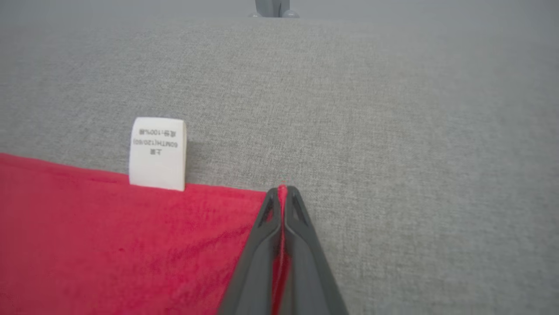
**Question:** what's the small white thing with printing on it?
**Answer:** it's a fabric tag, like a care label on the cloth.

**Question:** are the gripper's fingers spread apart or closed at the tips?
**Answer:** closed at the tips

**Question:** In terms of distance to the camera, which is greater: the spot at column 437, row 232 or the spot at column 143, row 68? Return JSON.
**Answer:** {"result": "spot at column 143, row 68"}

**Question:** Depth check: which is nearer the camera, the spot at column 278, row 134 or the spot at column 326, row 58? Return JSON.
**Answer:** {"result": "spot at column 278, row 134"}

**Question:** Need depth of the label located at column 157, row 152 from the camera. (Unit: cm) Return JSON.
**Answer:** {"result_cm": 9.5}

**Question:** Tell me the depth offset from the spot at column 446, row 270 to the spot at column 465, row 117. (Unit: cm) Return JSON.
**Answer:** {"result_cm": 3.6}

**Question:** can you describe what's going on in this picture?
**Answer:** a dark gripper has its tips together at the edge of a piece of red fabric, which lies on a grey woven-looking surface. a white tag with upside-down printing sticks out from the fabric's edge on the left. part of a grey object shows at the top edge of the view.

